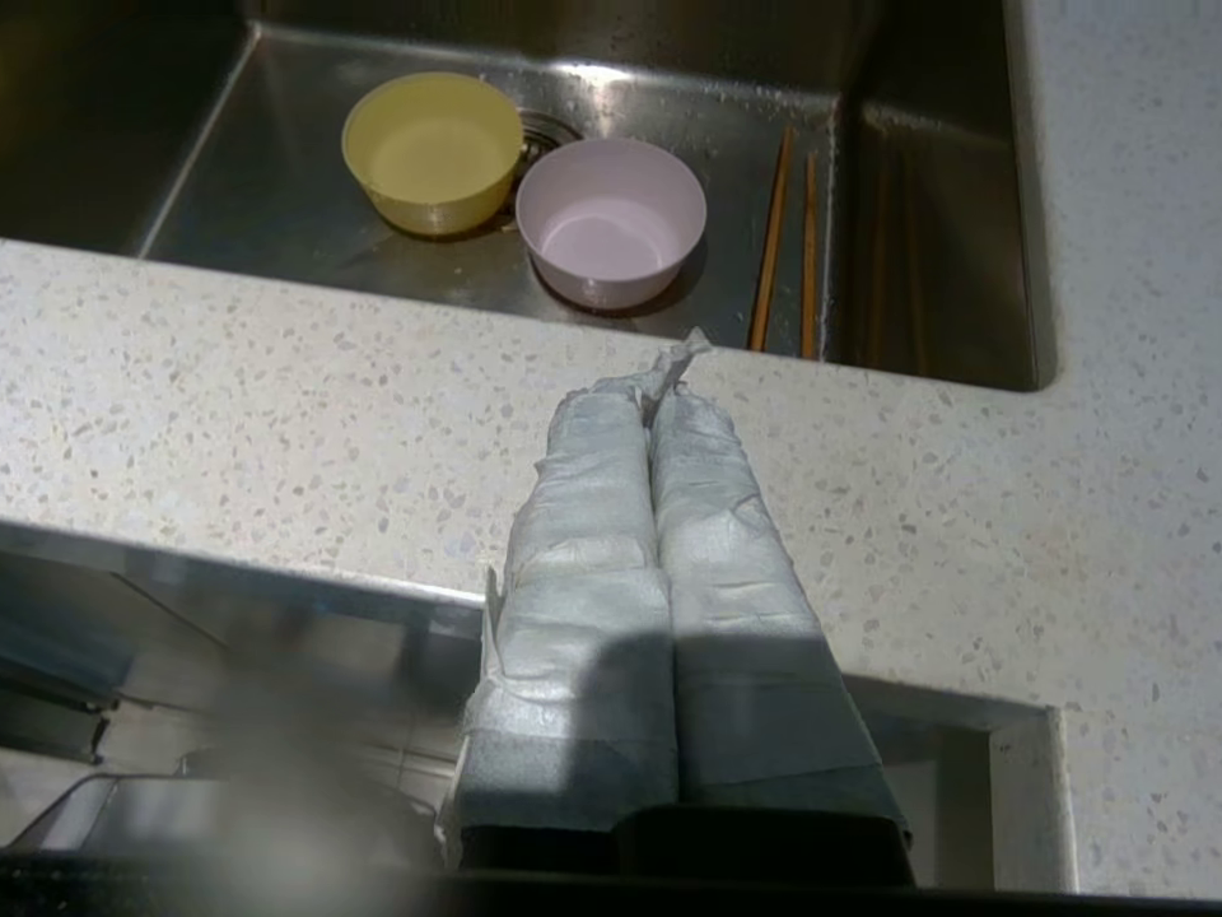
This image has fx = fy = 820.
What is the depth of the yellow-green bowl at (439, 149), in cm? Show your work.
Actual size ≈ 12.2 cm
Edge pixels: (391, 79), (488, 219)
Apparent size = sqrt((488 - 391)^2 + (219 - 79)^2) = 170 px
Distance from the camera = focal length * actual size / apparent size = 820 * 12.2 / 170 = 58.8 cm
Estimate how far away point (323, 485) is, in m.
0.25
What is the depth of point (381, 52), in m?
0.64
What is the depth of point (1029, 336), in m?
0.28
